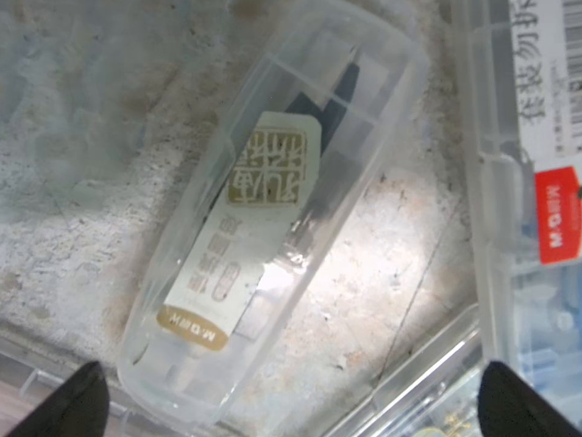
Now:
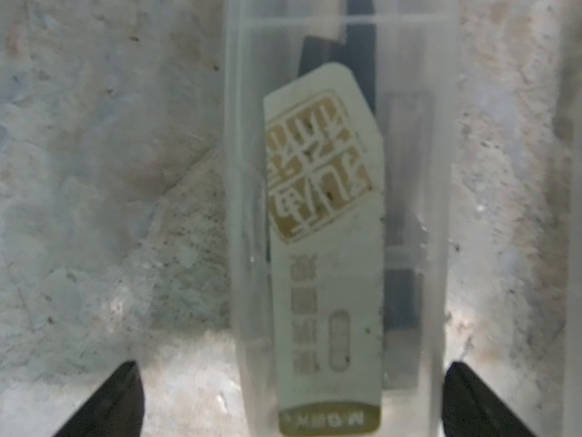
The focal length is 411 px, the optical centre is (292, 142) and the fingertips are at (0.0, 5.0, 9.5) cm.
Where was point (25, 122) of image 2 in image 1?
[39, 70]
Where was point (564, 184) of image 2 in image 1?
[455, 57]
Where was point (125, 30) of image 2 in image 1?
out of view
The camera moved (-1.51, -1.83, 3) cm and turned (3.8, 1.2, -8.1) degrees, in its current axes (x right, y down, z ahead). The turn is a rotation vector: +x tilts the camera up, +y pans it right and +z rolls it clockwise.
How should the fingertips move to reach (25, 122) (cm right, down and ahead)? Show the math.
Same point in image 1: (39, 70)
Lens distortion: small
With the camera's turn undone = (39, 70) rotated by (-3.8, -1.2, 8.1) degrees = (41, 62)
Disparity in y = 62 - 122 = -60 px
Pixels from centre = 62 - 142 = -80 px
Depth = (focal length * move down - pixels from centre * move ahead) / disparity = (411 * (-1.83) - (-80) * 3) / (-60) = (-752.13 - (-240)) / (-60) = -512.13 / (-60) = 8.5 cm
Right of the camera = (x - centre x) * depth / focal length = (25 - 292) * 8.5 / 411 = -5.5 cm
Down from the camera = (y - centre y) * depth / focal length = (122 - 142) * 8.5 / 411 = -0.4 cm
Offset = (right, down, depth) - fingertips = (-5.5, -0.4, 8.5) - (0.0, 5.0, 9.5) = (-5.5, -5.4, -1.0) cm
Between the fingers? no
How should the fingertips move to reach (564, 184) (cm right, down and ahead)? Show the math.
Same point in image 1: (455, 57)
Lens distortion: small
With the camera's turn undone = (455, 57) rotated by (-3.8, -1.2, 8.1) degrees = (452, 108)
Disparity in x = 452 - 564 = -112 px
Pixels from centre = 452 - 292 = 160 px
Depth = (focal length * move right - pixels from centre * move ahead) / disparity = (411 * (-1.51) - 160 * 3) / (-112) = (-620.61 - 480) / (-112) = -1100.61 / (-112) = 9.8 cm
Right of the camera = (x - centre x) * depth / focal length = (564 - 292) * 9.8 / 411 = 6.5 cm
Down from the camera = (y - centre y) * depth / focal length = (184 - 142) * 9.8 / 411 = 1.0 cm
Offset = (right, down, depth) - fingertips = (6.5, 1.0, 9.8) - (0.0, 5.0, 9.5) = (6.5, -4.0, 0.3) cm
Between the fingers? no
